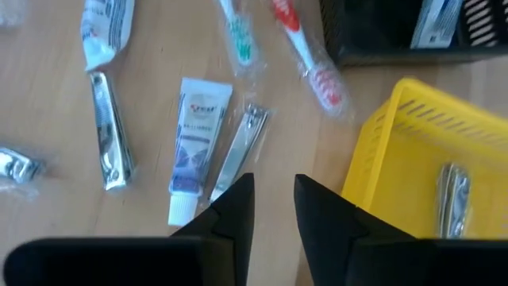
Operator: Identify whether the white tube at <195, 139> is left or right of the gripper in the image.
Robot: left
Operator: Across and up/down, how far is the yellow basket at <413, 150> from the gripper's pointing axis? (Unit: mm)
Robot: right by 115 millimetres and down by 21 millimetres
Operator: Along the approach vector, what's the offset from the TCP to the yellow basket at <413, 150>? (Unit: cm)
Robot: about 9.0 centimetres
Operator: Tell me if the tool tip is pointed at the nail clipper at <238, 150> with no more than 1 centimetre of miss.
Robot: no
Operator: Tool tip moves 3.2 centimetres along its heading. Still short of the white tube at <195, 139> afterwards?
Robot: yes
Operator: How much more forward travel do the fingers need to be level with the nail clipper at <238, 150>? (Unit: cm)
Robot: about 7.0 centimetres
